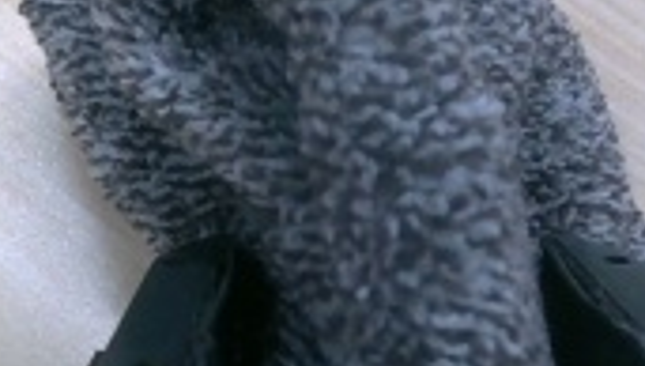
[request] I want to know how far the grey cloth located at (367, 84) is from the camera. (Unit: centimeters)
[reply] The grey cloth located at (367, 84) sits about 7.2 centimeters away.
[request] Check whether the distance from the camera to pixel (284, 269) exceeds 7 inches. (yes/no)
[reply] No.
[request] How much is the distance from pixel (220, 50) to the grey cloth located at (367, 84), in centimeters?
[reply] 2.9 centimeters
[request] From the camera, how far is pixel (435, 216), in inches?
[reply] 2.7 inches from the camera.
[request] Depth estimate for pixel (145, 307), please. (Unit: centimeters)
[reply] 8.1 centimeters.
